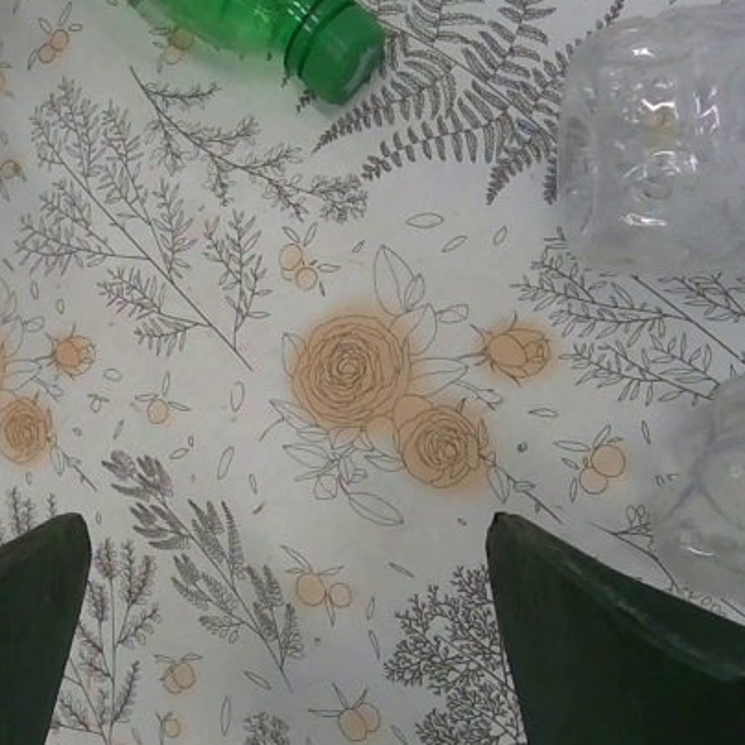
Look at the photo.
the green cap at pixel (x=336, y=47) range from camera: 23.3 cm
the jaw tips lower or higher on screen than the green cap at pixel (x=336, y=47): lower
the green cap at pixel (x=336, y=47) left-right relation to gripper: right
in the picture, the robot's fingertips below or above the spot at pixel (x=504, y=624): above
